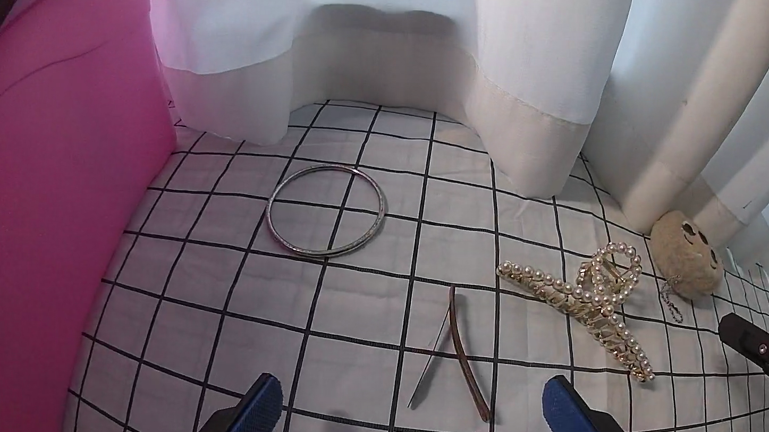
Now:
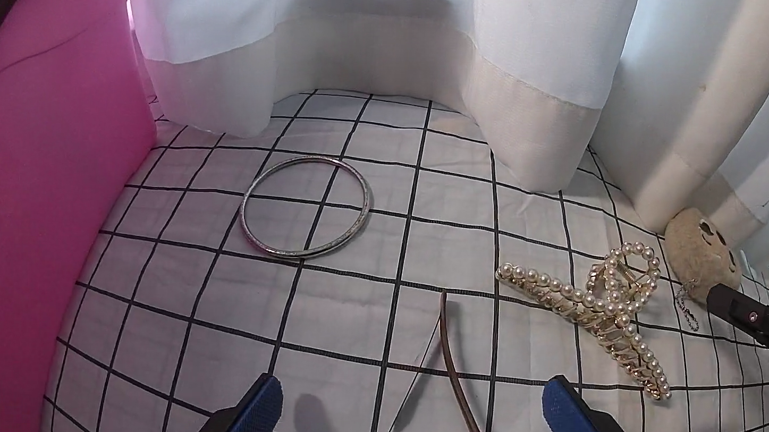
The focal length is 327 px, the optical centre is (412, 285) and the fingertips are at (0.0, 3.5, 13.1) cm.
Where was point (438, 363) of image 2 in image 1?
[448, 347]
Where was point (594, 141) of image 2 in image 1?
[585, 150]
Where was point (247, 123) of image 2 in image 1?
[266, 131]
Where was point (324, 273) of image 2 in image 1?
[346, 270]
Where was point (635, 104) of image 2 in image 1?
[624, 116]
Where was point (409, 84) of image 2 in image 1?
[416, 97]
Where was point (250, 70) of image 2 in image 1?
[270, 82]
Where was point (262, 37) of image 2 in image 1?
[282, 52]
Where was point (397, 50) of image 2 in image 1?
[405, 65]
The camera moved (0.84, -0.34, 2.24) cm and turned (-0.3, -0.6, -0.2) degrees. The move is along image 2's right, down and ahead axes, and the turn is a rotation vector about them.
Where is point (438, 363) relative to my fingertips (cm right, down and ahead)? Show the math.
Match in image 1: (448, 347)
Lens distortion: small
Without the rotation = (448, 347) rotated by (0.3, 0.6, 0.2) degrees = (451, 345)
Disparity in y = 345 - 363 = -18 px
Pixels from centre = 345 - 285 = 60 px
Depth = (focal length * move down - pixels from centre * move ahead) / disparity = (327 * (-0.34) - 60 * 2.24) / (-18) = (-111.18 - 134.4) / (-18) = -245.58 / (-18) = 13.6 cm
Right of the camera = (x - centre x) * depth / focal length = (438 - 412) * 13.6 / 327 = 1.1 cm
Down from the camera = (y - centre y) * depth / focal length = (363 - 285) * 13.6 / 327 = 3.2 cm
Offset = (right, down, depth) - fingertips = (1.1, 3.2, 13.6) - (0.0, 3.5, 13.1) = (1.1, -0.3, 0.5) cm
If I closed now, would that point be between the fingertips? maybe
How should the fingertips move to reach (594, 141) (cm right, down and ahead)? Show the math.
Match in image 1: (585, 150)
Lens distortion: too large to triangulate
Depth by eye ~ 23.3 cm
Right of the camera ~ 15.9 cm
Down from the camera ~ -12.6 cm
Offset = (right, down, depth) - fingertips = (15.9, -12.6, 23.3) - (0.0, 3.5, 13.1) = (15.9, -16.1, 10.2) cm
If I closed now, would that point be between the fingertips? no
